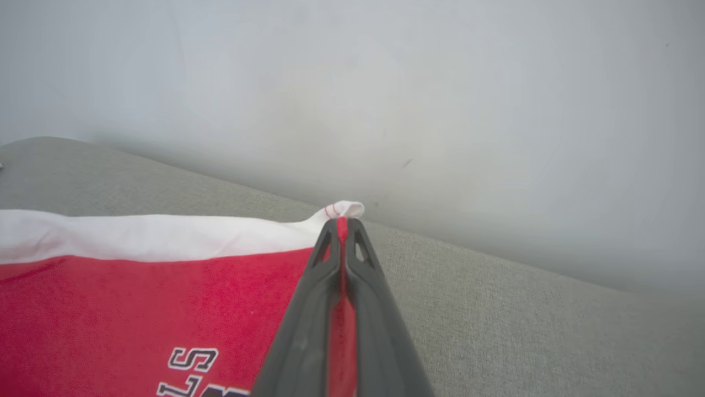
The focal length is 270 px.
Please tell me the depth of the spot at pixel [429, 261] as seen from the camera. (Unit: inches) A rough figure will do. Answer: 10 inches or so.
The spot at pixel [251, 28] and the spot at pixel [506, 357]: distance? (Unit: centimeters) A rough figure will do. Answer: Roughly 34 centimeters in a straight line.
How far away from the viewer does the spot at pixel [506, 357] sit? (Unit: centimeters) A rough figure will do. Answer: I'd say 19 centimeters.
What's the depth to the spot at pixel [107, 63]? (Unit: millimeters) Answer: The camera is 324 millimeters from the spot at pixel [107, 63].
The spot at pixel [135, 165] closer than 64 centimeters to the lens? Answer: Yes.
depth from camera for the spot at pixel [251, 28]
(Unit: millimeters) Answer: Roughly 243 millimeters from the viewpoint.
